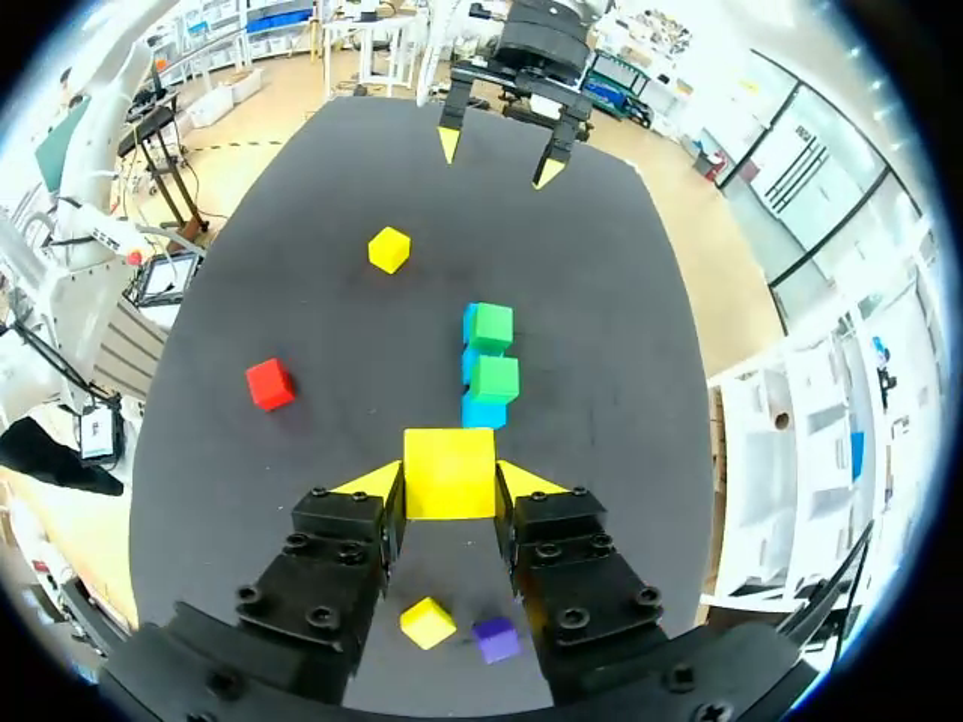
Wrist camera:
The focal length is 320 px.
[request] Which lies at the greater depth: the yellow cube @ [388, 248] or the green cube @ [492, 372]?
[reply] The yellow cube
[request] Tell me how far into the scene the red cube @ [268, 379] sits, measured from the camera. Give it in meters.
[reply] Roughly 0.223 m
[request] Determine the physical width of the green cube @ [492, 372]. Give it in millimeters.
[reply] Roughly 35 mm
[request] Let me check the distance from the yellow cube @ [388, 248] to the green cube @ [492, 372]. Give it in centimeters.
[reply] Roughly 16.2 cm
